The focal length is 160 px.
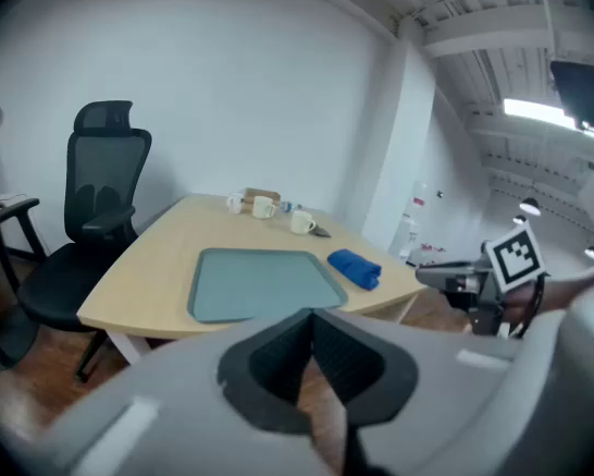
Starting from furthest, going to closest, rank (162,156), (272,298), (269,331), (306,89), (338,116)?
(338,116), (306,89), (162,156), (272,298), (269,331)

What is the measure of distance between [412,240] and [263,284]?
1889mm

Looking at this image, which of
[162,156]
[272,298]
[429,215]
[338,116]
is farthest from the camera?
[429,215]

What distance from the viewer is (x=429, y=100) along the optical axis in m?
0.970

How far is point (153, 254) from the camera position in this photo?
316 mm

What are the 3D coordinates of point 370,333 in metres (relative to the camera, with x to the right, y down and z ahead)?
(0.036, 0.049, 0.072)

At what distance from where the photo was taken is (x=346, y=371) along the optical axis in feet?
0.244

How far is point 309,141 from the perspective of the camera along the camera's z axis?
3.454ft

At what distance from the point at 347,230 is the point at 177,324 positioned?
2.949ft

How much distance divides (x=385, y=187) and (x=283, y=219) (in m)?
0.916

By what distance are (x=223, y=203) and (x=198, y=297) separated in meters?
0.693

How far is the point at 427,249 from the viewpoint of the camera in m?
2.259

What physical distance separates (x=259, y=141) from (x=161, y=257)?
92.2cm

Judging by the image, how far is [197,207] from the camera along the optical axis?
0.681m

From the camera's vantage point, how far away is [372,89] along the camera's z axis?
3.332ft

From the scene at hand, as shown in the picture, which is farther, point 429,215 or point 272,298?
point 429,215

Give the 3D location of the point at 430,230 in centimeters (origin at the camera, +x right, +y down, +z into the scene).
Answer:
(226.9, -10.8, 232.1)

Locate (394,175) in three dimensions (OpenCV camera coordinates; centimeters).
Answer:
(79.8, -50.4, 116.5)

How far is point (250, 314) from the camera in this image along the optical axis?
0.852 feet

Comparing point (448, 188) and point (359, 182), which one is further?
point (448, 188)

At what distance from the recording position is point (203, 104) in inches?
28.43

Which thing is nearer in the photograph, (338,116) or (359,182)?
(338,116)

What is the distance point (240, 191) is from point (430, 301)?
2.546 m
